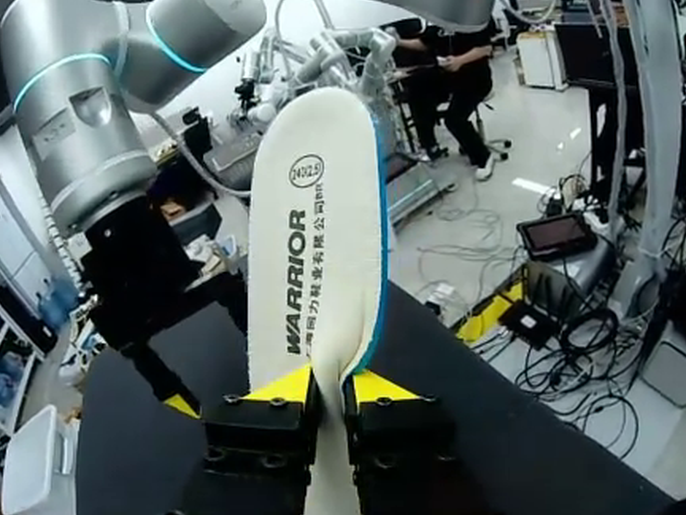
Input: For this image, is point 73,326 less than 200 centimetres away from the camera? Write 1 for yes and 0 for no.
Output: 1
Input: For this image, is point 459,433 less than 50 centimetres away from the camera? Write 1 for yes and 0 for no.
Output: 1
Input: For this image, is point 335,3 less than 100 centimetres away from the camera? Write 1 for yes and 0 for no.
Output: 0
Input: For this image, is point 437,247 less than 80 centimetres away from the camera? Write 1 for yes and 0 for no.
Output: 0
Input: For this image, is point 219,124 less than 800 centimetres away from the camera? Write 1 for yes and 0 for no.
Output: 1
Input: For this image, is point 394,85 less than 110 centimetres away from the camera? Write 1 for yes and 0 for no.
Output: 0
Input: Is point 485,318 in excess of 60 centimetres from the lens? Write 1 for yes and 0 for no.
Output: 1
Input: How distant is point 459,433 from point 335,3? Roughly is fine. Say it as you would aloud.
Output: four hundred thirty-seven centimetres
